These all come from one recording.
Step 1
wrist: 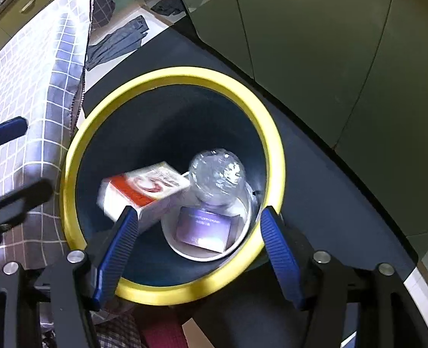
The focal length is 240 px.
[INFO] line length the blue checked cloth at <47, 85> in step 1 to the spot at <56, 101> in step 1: 3.0 centimetres
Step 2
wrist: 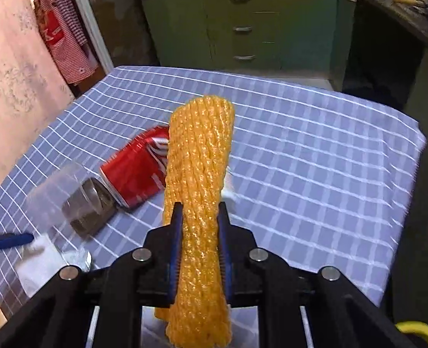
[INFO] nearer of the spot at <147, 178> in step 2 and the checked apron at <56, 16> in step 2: the spot at <147, 178> in step 2
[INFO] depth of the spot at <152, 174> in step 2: 28.9 centimetres
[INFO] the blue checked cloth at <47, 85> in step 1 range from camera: 23.2 centimetres
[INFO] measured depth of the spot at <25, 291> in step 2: 19.5 centimetres
